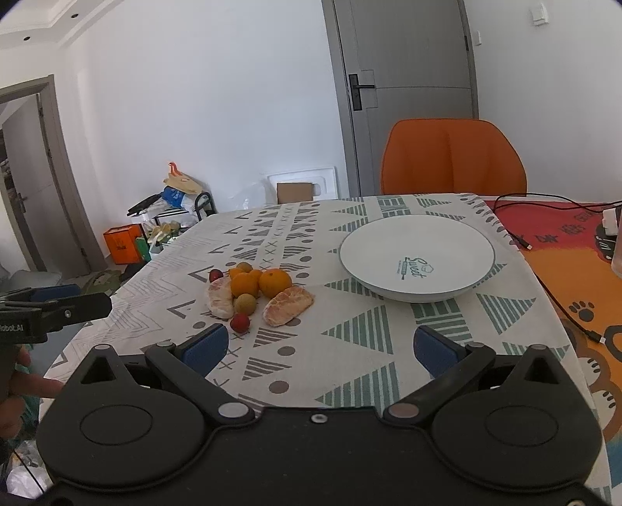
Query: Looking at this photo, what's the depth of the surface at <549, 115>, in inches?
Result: 29.6 in
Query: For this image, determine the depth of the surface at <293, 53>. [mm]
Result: 1467 mm
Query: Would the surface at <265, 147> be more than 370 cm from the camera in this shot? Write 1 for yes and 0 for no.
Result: 0
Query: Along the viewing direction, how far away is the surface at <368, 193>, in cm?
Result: 186.4 cm
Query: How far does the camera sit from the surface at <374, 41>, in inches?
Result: 53.6 in
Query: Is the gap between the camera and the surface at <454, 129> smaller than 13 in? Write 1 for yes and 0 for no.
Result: 0
